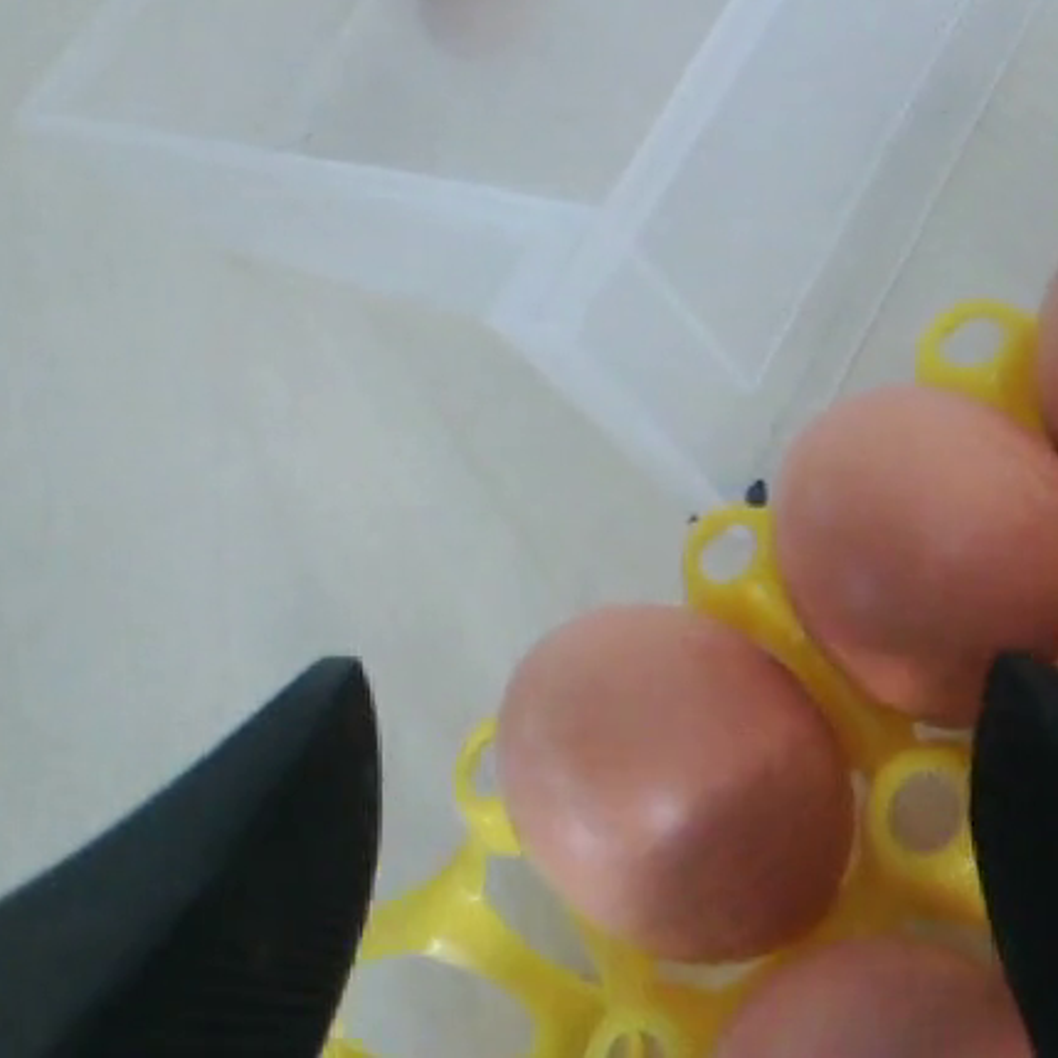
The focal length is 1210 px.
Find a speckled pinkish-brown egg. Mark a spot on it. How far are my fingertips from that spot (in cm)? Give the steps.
Where the fingertips would meet: at (668, 736), depth ≈ 12.0 cm
Speckled pinkish-brown egg: at (674, 775), depth ≈ 15.0 cm
Forward = object depth - fingertip depth = 15.0 - 12.0 = 3.0 cm
Right of the fingertips ≈ 0.1 cm
Down from the fingertips ≈ 1.3 cm
Distance = √(forward² + right² + down²) = √(3.0² + 0.1² + 1.3²) = 3.3 cm
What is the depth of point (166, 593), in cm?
31.6
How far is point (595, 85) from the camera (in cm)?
33.4
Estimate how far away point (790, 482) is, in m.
0.162
